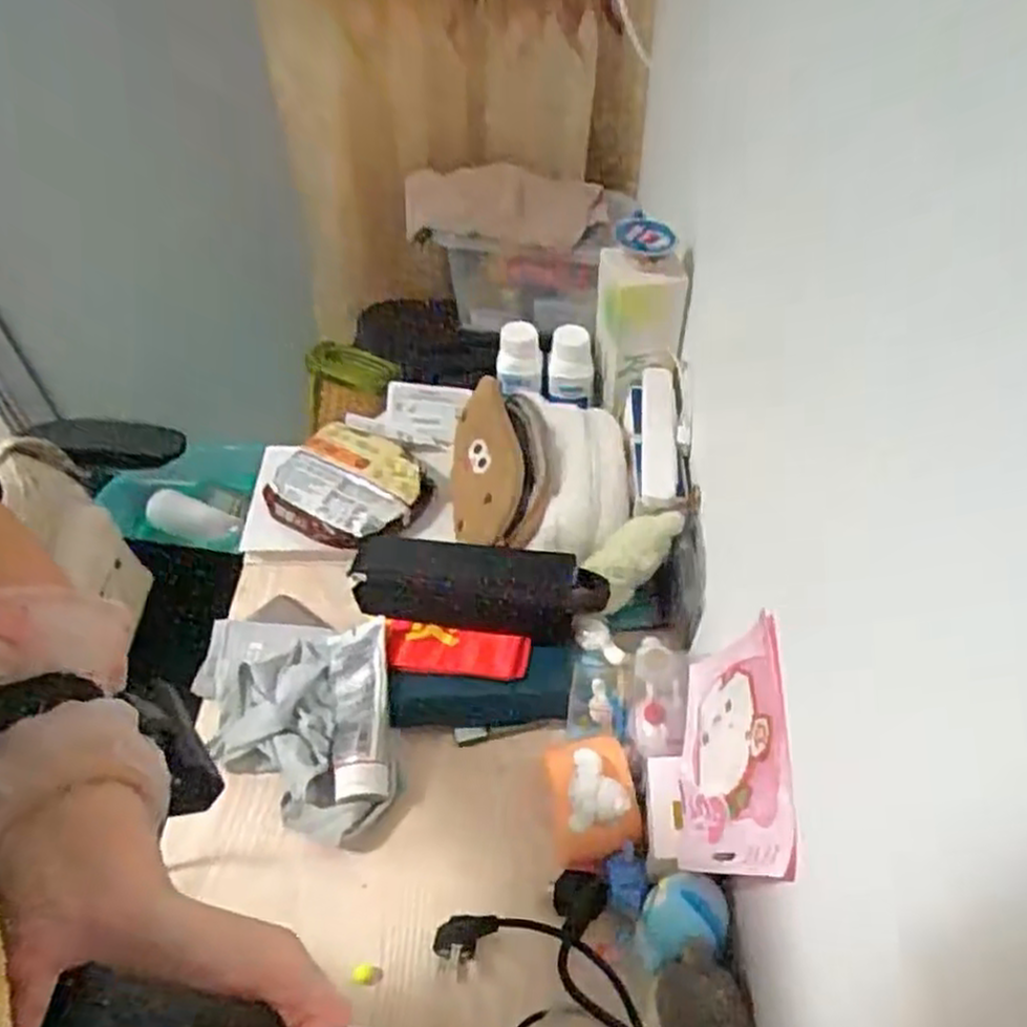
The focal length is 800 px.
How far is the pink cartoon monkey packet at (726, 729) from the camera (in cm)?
56.0
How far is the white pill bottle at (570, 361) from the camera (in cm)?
88.5
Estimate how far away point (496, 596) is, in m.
0.697
